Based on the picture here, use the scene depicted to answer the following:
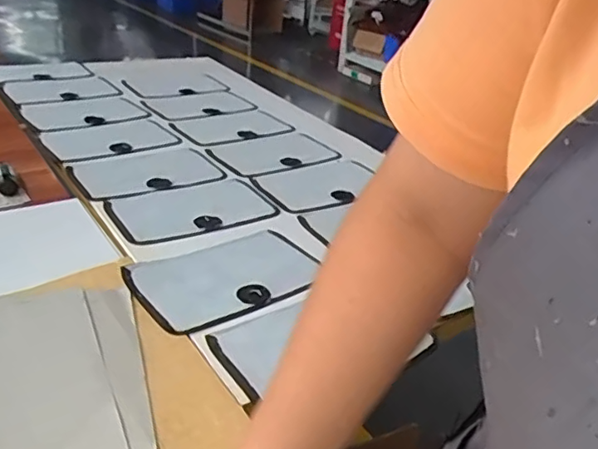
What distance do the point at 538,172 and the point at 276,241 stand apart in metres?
0.590

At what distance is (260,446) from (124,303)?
36.4 centimetres

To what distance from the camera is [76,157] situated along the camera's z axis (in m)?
0.945

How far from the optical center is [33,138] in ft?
3.258

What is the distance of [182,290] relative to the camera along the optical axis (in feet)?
2.164

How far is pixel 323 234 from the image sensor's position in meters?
0.846

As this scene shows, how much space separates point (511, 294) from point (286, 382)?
17.0 centimetres

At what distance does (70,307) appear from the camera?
2.019 feet

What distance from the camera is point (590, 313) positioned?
0.149m

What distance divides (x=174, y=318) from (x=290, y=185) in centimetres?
38.6

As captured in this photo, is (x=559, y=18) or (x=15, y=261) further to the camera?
(x=15, y=261)

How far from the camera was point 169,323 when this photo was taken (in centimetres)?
60.4

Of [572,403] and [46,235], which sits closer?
[572,403]

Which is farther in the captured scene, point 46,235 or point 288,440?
point 46,235

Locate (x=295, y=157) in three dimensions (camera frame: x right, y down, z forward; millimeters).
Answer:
(-6, -120, 1034)

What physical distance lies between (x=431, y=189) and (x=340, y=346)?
9.7cm

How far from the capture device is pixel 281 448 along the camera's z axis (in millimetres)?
312

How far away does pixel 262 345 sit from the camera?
1.948 ft

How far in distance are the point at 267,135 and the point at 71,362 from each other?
0.641m

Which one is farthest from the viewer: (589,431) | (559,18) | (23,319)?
(23,319)

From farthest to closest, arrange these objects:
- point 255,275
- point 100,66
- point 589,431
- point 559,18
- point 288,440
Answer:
1. point 100,66
2. point 255,275
3. point 288,440
4. point 559,18
5. point 589,431

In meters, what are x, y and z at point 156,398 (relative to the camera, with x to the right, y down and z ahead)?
(-0.126, 0.154, 0.518)

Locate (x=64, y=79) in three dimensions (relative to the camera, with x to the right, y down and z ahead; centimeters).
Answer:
(-51.8, -32.1, 130.6)
